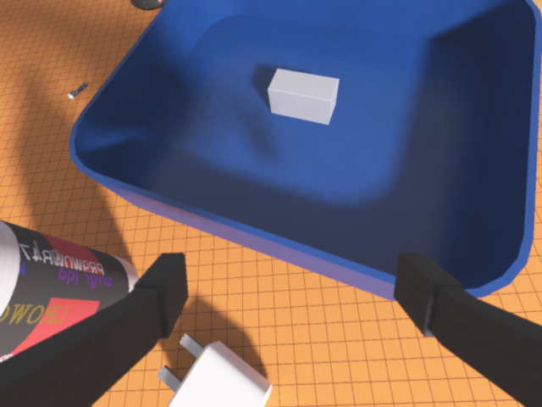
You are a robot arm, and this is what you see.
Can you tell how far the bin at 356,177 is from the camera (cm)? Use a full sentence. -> From where the picture was taken, the bin at 356,177 is about 21.4 centimeters away.
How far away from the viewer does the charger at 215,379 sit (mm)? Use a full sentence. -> The distance between the lens and the charger at 215,379 is 151 millimeters.
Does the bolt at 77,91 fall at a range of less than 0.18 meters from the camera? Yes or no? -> no
